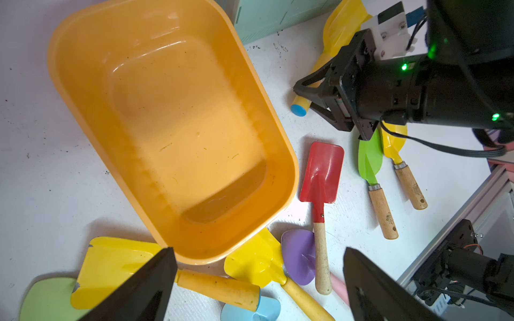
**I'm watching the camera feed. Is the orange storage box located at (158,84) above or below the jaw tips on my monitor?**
In the camera image, the orange storage box located at (158,84) is above the jaw tips.

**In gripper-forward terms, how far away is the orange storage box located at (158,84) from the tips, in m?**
0.175 m or so.

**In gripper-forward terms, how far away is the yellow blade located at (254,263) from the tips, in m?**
0.102 m or so.

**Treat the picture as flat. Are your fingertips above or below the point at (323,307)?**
The fingertips appear above the point at (323,307) in the picture.

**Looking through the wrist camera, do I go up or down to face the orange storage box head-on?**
Needs to go up.

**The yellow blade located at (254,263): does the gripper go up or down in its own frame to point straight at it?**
Shift down.

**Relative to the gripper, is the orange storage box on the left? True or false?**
True.

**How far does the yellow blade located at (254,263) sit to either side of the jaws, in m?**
That's 0.005 m to the left.

